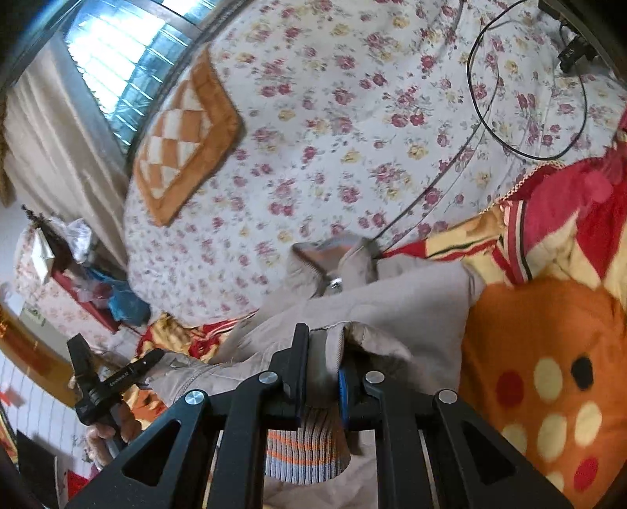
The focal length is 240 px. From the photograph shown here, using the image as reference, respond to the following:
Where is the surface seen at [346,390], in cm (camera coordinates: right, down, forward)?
(0.9, 4.2, 7.5)

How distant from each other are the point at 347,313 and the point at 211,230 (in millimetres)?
391

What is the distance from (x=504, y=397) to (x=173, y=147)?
2.171ft

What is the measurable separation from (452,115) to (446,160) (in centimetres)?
6.9

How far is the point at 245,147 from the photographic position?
1.279ft

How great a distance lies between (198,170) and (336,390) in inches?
19.35

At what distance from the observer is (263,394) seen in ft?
0.229

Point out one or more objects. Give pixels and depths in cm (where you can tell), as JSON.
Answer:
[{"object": "ribbed striped hem", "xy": [302, 450], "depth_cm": 8.8}, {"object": "black cable", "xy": [586, 99]}]

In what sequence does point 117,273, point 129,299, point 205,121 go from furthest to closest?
1. point 117,273
2. point 129,299
3. point 205,121

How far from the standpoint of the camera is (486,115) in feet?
0.701

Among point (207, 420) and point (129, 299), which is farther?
point (129, 299)

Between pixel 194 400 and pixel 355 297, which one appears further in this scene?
pixel 355 297

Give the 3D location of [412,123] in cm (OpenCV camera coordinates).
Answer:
(13.1, -20.2, 27.6)

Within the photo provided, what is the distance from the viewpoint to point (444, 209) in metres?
0.299

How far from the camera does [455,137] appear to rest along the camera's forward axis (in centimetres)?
24.9

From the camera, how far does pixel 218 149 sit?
38.9 centimetres

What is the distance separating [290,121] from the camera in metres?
0.350

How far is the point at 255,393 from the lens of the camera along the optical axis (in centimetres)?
6.9
